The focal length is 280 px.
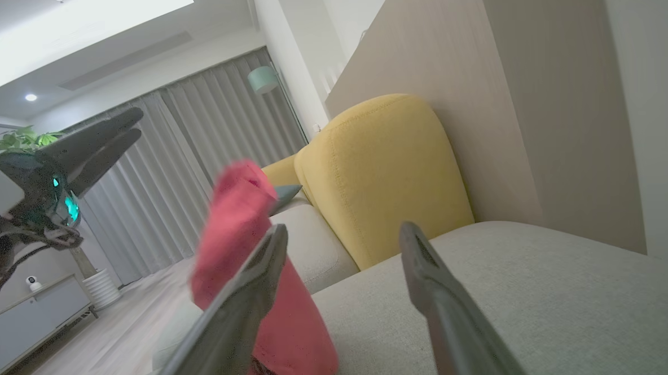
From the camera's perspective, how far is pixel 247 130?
3781 millimetres

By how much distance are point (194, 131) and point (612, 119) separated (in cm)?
398.1

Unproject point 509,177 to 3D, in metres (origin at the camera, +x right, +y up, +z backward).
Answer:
(0.352, 0.020, -0.550)

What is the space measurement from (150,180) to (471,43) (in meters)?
4.051

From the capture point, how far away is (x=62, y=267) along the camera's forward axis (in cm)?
286.3

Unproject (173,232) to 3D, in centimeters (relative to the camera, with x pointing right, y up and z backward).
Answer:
(-213.6, -60.7, -369.3)

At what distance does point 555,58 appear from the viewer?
19.13 inches

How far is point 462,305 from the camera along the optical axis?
69 mm

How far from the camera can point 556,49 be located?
0.485 meters

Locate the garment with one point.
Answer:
(244, 244)

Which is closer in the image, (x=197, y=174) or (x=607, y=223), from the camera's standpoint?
(x=607, y=223)

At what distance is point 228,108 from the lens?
373.0 cm

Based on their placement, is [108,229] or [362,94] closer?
[362,94]

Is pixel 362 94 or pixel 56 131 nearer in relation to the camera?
pixel 362 94

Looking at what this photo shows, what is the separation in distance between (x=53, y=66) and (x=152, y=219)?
1.899 meters

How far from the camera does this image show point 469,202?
0.702 meters

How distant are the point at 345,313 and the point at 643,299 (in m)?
0.332

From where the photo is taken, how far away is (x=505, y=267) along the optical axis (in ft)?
1.191
